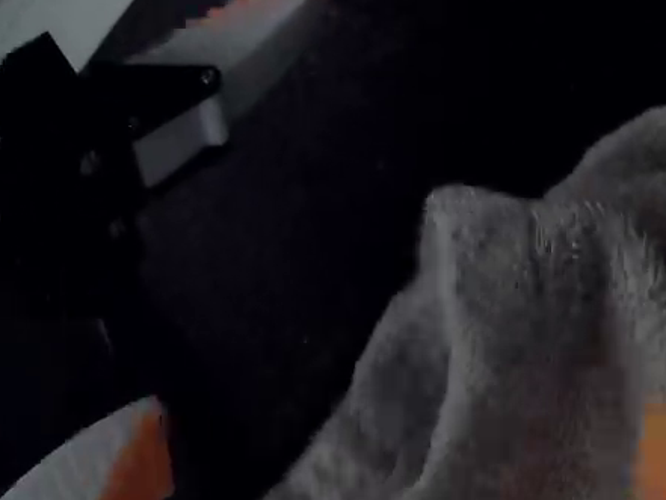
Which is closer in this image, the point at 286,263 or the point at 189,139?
the point at 189,139

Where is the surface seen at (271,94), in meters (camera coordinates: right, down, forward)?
(-0.023, -0.058, 0.304)

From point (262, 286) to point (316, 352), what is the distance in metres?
0.04

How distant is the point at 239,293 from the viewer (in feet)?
0.93

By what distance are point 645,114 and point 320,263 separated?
0.380 ft

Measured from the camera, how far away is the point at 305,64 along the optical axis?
0.972 feet

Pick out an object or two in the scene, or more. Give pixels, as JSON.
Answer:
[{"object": "towel", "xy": [499, 360]}]

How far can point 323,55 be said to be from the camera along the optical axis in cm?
29.1

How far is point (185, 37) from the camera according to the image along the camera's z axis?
6.19 inches

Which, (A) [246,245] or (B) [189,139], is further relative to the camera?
(A) [246,245]

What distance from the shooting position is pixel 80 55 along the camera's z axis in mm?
431

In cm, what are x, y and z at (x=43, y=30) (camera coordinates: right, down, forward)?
(-18.8, -14.2, 48.6)

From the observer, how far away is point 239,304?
0.28 m

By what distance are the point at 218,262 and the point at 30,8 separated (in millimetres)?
328

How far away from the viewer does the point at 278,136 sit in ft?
0.97

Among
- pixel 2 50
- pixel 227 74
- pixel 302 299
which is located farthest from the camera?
pixel 2 50

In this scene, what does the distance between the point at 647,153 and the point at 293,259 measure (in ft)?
0.41

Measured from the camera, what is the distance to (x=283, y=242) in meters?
0.28
